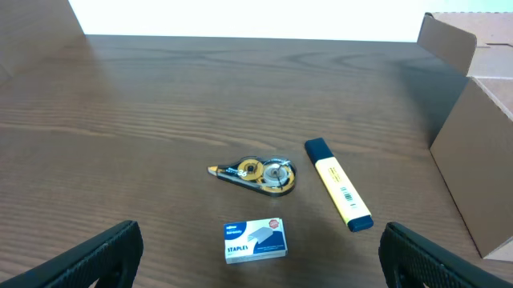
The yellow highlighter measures 0.024 m across.
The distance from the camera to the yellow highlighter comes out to 0.240 m.
